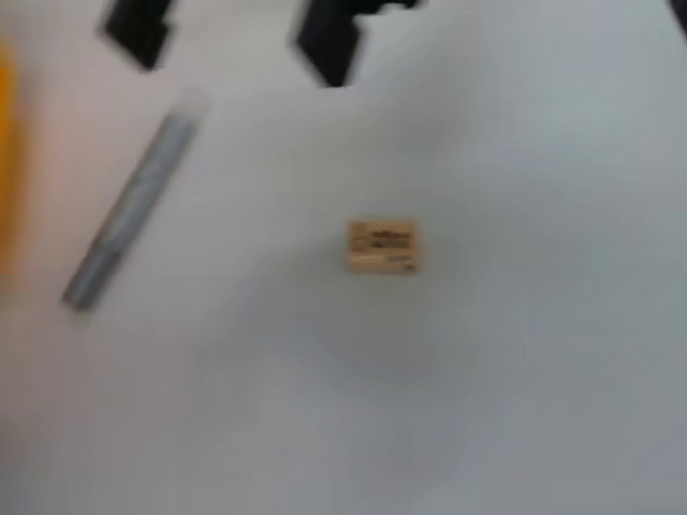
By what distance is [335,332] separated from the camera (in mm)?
286

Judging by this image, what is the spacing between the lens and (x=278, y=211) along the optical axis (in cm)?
31.2

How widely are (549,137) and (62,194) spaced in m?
0.24

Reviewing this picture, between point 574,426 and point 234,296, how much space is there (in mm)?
153

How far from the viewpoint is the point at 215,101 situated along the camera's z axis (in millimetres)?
341

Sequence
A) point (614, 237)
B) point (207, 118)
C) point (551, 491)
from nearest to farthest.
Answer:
point (551, 491)
point (614, 237)
point (207, 118)

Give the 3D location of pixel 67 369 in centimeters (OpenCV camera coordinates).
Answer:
(-11.9, 4.9, 29.2)

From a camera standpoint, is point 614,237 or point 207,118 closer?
point 614,237

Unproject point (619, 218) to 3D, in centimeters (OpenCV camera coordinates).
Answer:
(12.6, -1.9, 29.2)

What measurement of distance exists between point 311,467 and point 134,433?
0.252 ft

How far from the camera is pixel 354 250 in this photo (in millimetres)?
286

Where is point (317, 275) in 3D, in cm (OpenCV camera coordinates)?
(-0.9, 0.7, 29.7)

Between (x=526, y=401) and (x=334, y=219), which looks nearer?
(x=526, y=401)

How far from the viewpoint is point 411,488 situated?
10.14 inches

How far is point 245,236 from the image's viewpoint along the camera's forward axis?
309 millimetres

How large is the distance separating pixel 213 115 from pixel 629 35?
21.3 cm

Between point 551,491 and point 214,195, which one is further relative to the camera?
point 214,195

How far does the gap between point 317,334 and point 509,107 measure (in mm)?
145

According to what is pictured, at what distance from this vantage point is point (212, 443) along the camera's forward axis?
0.894ft

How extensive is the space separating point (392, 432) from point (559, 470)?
6.6 cm

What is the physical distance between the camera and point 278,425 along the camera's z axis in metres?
0.27

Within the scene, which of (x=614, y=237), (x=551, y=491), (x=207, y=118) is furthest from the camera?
(x=207, y=118)

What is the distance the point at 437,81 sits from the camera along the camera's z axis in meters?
0.33
